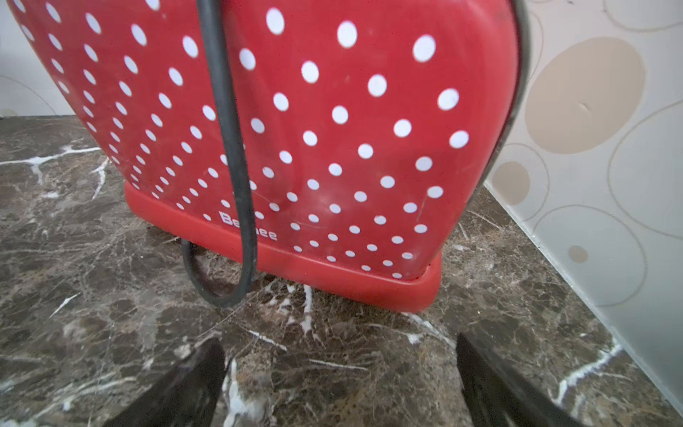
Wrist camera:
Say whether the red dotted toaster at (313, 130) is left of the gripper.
yes
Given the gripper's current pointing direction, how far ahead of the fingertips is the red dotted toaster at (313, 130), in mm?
It's 39 mm.
